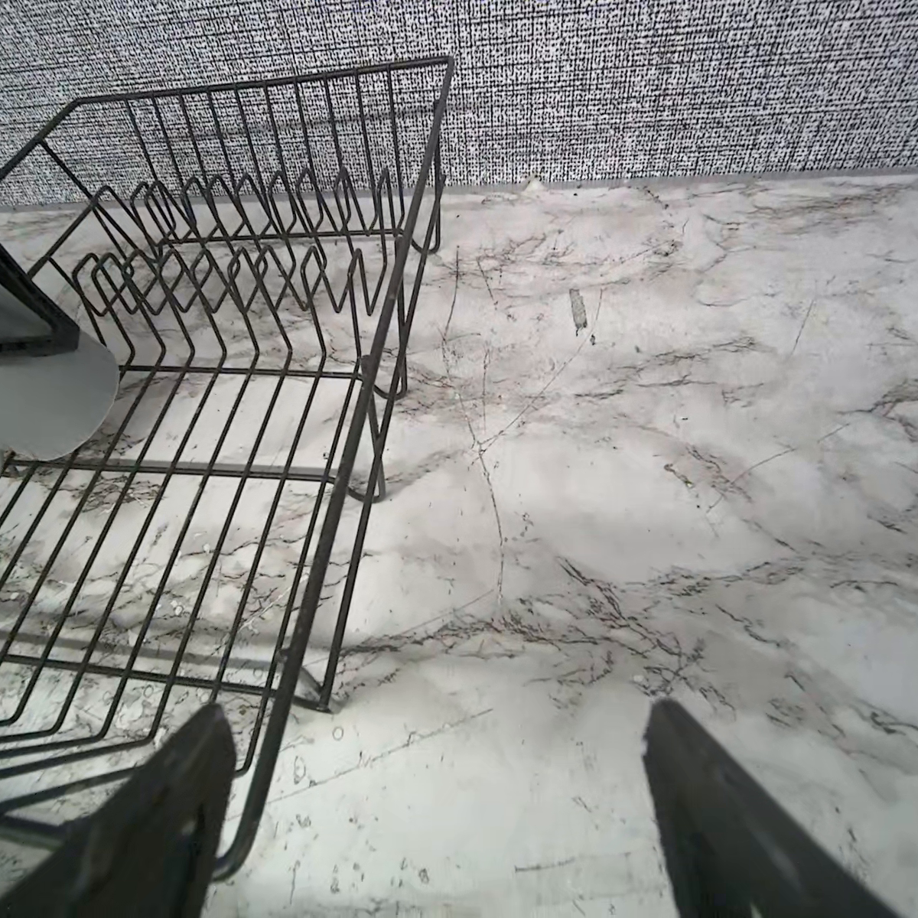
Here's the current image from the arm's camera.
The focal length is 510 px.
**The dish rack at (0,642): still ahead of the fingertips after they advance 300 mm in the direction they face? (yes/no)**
no

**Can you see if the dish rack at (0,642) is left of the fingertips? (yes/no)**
yes

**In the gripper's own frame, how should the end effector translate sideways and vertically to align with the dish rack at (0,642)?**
left 265 mm, then down 149 mm

